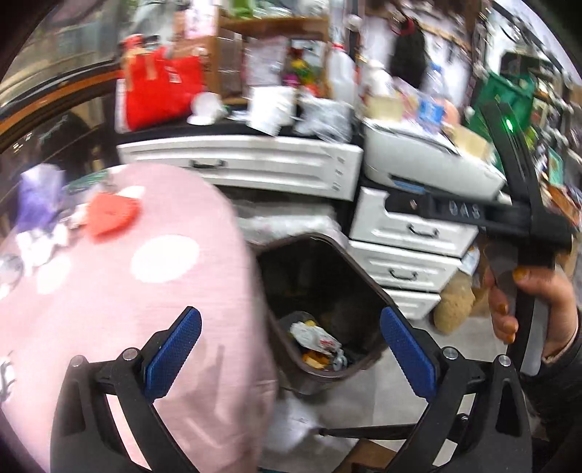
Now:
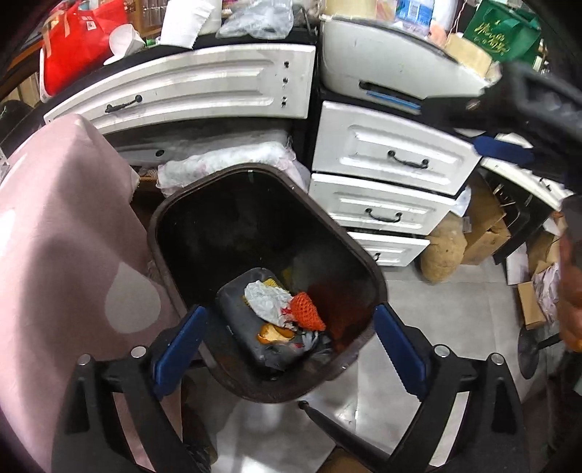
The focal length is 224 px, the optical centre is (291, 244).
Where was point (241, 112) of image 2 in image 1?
[304, 191]
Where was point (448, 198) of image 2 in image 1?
[456, 259]
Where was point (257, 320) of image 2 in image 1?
[300, 348]
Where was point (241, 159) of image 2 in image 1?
[301, 227]
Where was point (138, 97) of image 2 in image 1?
[223, 162]
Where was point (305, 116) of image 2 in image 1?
[350, 200]
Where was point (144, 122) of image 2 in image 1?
[226, 183]
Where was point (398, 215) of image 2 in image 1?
[415, 274]
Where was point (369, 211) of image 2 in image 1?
[392, 271]
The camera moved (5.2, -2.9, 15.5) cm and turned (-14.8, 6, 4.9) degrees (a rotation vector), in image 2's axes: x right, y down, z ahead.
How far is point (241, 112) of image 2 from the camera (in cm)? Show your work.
Match in image 1: (304, 191)
Lens distortion: too large to triangulate
Depth: about 36.4 cm
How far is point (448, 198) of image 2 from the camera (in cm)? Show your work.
Match in image 1: (456, 259)
Lens distortion: too large to triangulate
Depth: about 51.6 cm
